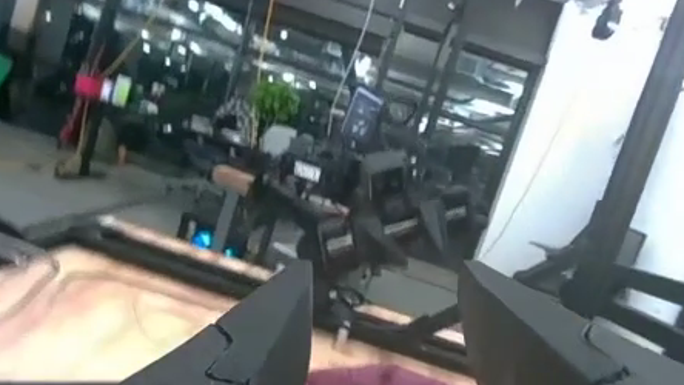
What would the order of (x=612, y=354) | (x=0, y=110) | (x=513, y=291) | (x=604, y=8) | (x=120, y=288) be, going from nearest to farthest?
(x=612, y=354) → (x=513, y=291) → (x=120, y=288) → (x=604, y=8) → (x=0, y=110)

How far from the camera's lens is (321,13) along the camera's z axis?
461.0 centimetres

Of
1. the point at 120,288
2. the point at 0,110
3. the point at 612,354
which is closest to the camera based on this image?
the point at 612,354

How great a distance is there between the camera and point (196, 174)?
16.637 ft

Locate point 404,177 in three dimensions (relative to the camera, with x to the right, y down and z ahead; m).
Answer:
(0.073, -0.017, 0.581)

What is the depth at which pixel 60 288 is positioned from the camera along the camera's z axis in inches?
23.10

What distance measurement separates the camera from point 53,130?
485.1cm

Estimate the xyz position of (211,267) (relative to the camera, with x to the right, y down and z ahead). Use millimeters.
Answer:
(-203, 117, 778)

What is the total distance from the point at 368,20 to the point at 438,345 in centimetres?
428.0

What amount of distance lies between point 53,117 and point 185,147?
1.283 meters

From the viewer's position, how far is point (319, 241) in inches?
22.92

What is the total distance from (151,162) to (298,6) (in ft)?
6.959

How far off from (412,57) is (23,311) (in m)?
4.425

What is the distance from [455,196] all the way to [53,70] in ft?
16.896

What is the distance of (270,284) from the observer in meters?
0.092

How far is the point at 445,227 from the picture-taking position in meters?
0.578

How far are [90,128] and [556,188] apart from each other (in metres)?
4.180

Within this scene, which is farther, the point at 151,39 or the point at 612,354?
the point at 151,39

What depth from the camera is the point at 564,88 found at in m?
4.394

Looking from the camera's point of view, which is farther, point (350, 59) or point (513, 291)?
point (350, 59)

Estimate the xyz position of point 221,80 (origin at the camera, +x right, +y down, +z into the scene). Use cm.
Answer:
(-113.8, -105.1, 471.4)

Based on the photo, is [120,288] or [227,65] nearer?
[120,288]

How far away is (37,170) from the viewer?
168.54 inches
